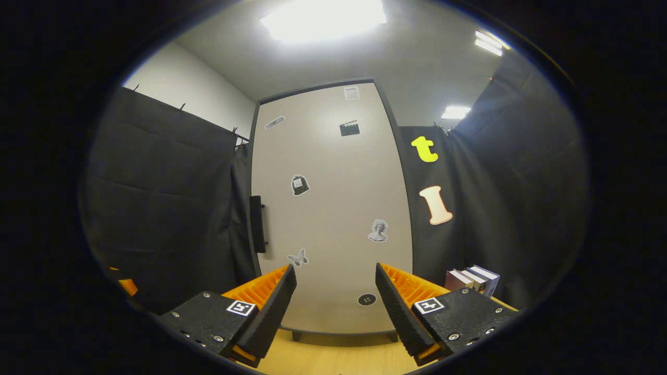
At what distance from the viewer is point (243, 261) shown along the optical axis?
0.932m

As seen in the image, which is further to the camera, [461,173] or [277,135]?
[461,173]

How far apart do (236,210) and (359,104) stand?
1.138 meters

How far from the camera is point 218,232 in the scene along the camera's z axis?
38.11 inches

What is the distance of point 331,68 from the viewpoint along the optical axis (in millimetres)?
1695

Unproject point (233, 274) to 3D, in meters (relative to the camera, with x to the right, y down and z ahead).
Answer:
(-0.720, 0.676, 0.892)

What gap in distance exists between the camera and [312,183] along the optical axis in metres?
0.360

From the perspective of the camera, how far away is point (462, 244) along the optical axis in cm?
82.0

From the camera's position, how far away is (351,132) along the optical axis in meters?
0.363

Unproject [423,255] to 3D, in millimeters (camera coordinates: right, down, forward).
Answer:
(593, 484, 922)

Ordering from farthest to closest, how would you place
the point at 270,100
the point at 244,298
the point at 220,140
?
the point at 220,140, the point at 270,100, the point at 244,298

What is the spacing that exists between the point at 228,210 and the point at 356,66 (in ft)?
8.061

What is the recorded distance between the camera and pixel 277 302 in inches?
3.53

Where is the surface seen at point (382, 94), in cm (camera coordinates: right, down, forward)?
(13.1, -29.7, 36.6)

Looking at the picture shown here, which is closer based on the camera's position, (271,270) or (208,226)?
(271,270)

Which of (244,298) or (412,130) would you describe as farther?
(412,130)

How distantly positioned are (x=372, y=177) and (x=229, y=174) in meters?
1.280

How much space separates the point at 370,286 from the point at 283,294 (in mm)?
272

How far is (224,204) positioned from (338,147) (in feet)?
3.719

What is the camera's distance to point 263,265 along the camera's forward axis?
349mm

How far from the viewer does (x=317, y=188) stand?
356 millimetres

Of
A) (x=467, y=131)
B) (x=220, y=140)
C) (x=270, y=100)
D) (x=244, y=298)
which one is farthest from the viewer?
(x=220, y=140)

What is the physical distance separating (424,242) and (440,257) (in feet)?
0.561
